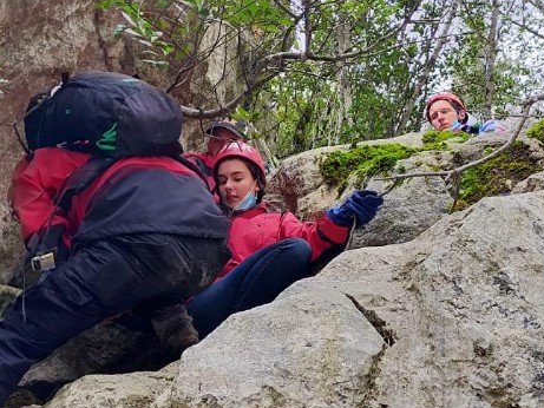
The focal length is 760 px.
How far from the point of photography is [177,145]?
16.7 ft

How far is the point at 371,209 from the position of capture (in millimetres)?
4863

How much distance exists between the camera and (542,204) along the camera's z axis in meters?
3.98

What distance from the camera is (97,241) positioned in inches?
178

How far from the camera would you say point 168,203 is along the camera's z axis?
4.64 m

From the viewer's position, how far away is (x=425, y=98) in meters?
11.4

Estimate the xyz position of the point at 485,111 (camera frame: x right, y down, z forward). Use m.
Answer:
(3.18, -1.37, 11.34)

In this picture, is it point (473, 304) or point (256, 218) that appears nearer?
point (473, 304)

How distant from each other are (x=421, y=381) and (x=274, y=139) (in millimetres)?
6384

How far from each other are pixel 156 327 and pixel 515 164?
115 inches

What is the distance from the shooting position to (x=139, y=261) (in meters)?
4.54

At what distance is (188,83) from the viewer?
24.1ft

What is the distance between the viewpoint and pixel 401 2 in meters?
9.37

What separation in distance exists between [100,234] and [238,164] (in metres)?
1.44

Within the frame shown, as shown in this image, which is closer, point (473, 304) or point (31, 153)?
point (473, 304)

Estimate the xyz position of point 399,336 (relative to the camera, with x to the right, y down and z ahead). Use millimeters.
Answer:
(598, 623, 3538)

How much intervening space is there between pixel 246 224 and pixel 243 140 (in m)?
0.81

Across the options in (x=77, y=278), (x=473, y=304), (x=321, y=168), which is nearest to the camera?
(x=473, y=304)

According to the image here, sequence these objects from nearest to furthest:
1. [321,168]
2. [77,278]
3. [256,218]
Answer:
[77,278], [256,218], [321,168]

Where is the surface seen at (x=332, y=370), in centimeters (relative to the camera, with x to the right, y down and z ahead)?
(26, 73, 331)

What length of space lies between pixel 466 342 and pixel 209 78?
189 inches

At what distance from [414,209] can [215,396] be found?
2892 millimetres

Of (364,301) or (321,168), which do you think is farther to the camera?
(321,168)
